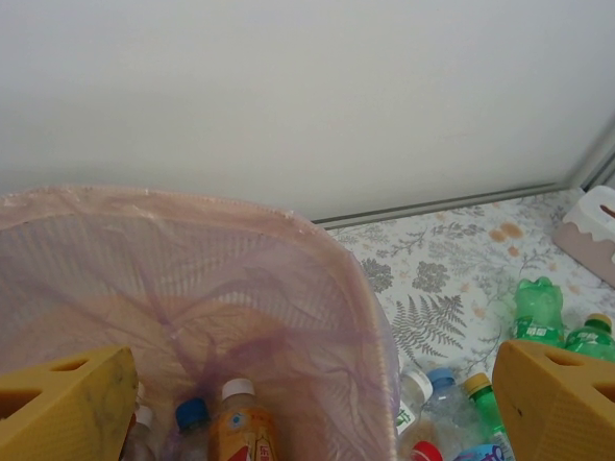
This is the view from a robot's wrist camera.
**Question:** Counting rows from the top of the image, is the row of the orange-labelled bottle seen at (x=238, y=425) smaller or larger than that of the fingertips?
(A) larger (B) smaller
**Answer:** (A)

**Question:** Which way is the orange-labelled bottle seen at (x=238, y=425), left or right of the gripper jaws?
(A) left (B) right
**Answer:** (A)

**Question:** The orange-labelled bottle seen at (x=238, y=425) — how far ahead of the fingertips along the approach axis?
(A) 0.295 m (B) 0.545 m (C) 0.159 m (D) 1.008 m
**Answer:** (C)

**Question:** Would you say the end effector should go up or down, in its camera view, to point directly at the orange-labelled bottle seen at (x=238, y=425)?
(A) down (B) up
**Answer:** (A)

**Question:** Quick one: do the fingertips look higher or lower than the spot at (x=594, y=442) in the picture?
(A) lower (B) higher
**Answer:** (B)

